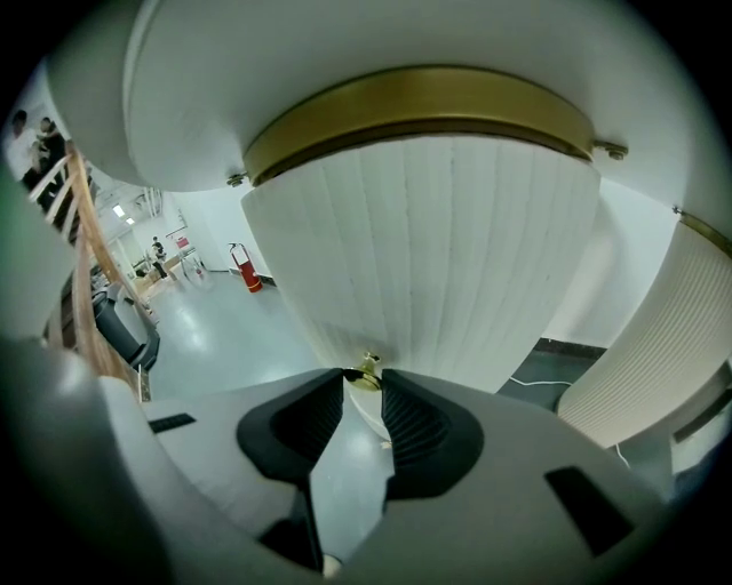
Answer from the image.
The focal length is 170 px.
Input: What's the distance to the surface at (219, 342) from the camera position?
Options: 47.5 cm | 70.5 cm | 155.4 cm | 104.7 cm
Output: 104.7 cm
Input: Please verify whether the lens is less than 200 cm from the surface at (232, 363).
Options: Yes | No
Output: Yes
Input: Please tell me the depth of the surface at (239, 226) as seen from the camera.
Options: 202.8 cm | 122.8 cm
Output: 122.8 cm
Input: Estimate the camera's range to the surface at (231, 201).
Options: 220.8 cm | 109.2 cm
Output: 109.2 cm
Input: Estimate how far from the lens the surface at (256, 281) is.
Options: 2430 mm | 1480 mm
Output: 1480 mm
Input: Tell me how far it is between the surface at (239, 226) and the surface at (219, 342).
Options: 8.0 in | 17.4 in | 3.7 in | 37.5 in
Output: 37.5 in
